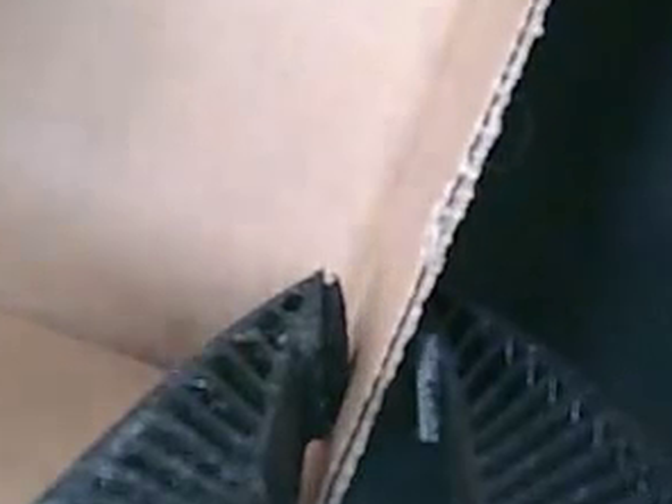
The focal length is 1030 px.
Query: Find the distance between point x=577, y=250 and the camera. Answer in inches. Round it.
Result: ~6 in.
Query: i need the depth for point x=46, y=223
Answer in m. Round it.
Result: ~0.16 m.
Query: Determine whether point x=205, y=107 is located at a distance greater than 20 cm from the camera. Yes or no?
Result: No.
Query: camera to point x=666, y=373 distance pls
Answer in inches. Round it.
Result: ~6 in.
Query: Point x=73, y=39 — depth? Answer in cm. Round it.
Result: ~16 cm.
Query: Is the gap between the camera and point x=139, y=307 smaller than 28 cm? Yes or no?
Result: Yes.
